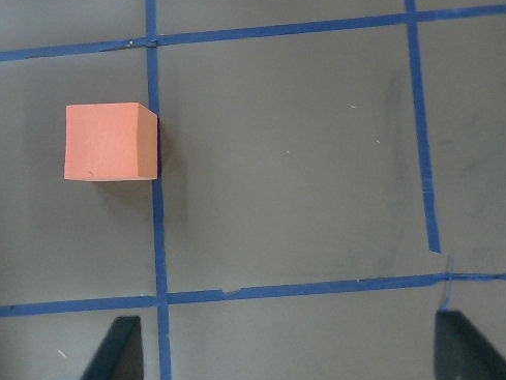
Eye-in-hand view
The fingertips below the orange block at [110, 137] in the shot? yes
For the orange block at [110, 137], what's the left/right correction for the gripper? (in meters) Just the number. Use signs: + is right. -0.126
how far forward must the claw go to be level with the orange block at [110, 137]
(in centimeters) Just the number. 23.0
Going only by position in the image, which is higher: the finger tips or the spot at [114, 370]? the finger tips
